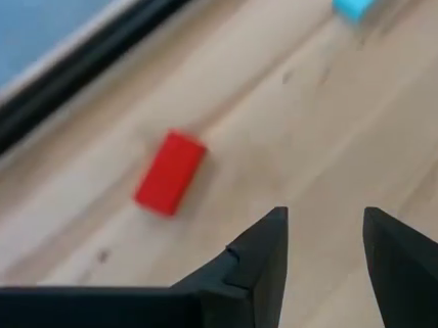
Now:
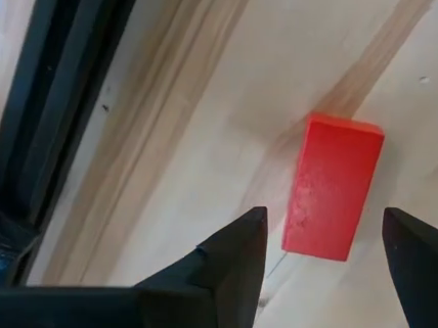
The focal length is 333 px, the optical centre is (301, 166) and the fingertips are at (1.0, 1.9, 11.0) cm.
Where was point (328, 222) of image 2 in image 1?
[167, 191]
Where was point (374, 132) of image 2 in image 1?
[201, 146]
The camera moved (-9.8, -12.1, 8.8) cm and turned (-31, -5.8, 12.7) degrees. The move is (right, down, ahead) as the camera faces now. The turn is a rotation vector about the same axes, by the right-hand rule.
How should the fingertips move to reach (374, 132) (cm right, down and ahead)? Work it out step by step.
Same point in image 1: (201, 146)
Lens distortion: small
Corrected for the turn = (201, 146) rotated by (31, 5.8, -12.7) degrees = (198, -32)
Shift in x = 198 - 374 = -176 px
Pixels from centre = 198 - 301 = -103 px
Depth = (focal length · move right - pixels from centre · move ahead) / shift = (333 · (-9.8) - (-103) · 8.8) / (-176) = (-3263.4 - (-906.4)) / (-176) = -2357 / (-176) = 13.4 cm
Right of the camera = (x - centre x) · depth / focal length = (374 - 301) · 13.4 / 333 = 2.9 cm
Down from the camera = (y - centre y) · depth / focal length = (132 - 166) · 13.4 / 333 = -1.4 cm
From the fingertips = (right, down, depth) - fingertips = (2.9, -1.4, 13.4) - (1.0, 1.9, 11.0) = (1.9, -3.3, 2.4) cm
Would the fingertips close on that exact spot? no
